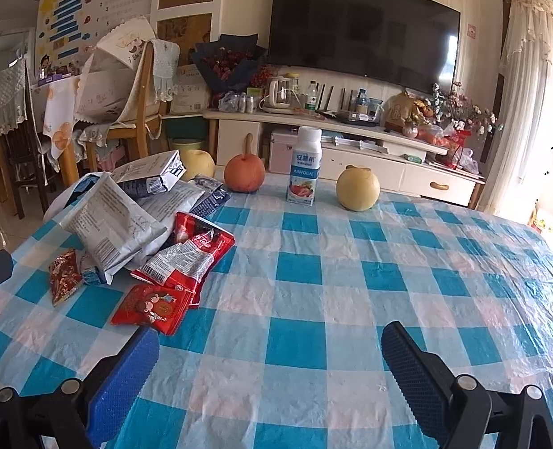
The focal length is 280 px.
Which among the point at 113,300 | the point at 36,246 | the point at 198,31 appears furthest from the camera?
the point at 198,31

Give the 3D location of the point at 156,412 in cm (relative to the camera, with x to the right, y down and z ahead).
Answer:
(-9.3, 14.2, 16.1)

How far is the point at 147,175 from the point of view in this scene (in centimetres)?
30.5

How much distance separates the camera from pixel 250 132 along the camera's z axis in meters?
1.488

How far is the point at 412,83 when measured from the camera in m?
1.446

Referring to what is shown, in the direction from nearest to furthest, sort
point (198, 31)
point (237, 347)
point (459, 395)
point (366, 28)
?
point (459, 395)
point (237, 347)
point (366, 28)
point (198, 31)

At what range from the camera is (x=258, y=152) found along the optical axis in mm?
1584

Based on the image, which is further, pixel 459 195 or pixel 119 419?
pixel 459 195

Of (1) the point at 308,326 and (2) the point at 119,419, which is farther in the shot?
(1) the point at 308,326

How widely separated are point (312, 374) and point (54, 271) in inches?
12.34

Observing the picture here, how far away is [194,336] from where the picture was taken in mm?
231

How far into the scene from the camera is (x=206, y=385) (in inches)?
7.45

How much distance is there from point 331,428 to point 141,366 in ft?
0.522

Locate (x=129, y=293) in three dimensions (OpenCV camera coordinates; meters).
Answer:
(-0.153, 0.069, 0.250)

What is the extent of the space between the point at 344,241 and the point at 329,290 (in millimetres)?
110

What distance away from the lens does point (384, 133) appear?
4.641 ft

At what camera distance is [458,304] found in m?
0.290

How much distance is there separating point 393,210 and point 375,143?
1.152 metres

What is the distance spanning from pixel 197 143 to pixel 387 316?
1.594m

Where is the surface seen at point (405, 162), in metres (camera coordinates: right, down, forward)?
(0.744, -0.370, 1.450)

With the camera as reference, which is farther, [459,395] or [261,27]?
[261,27]

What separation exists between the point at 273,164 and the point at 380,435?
4.795 ft

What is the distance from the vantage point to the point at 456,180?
1.446 metres
